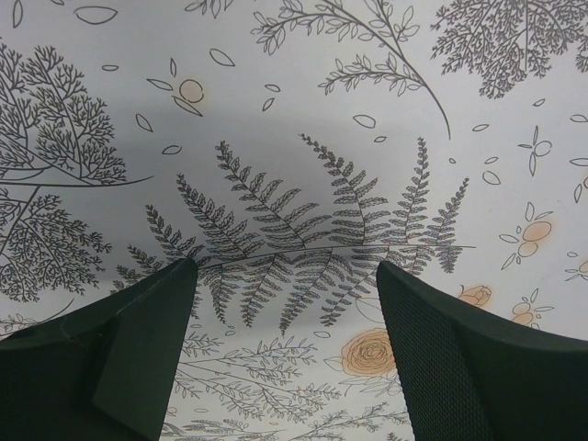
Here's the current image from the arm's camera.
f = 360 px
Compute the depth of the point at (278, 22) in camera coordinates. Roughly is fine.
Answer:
11cm
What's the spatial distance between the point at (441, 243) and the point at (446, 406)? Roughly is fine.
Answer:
9cm
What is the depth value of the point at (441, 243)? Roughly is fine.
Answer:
16cm
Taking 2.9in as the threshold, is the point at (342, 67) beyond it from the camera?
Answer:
Yes
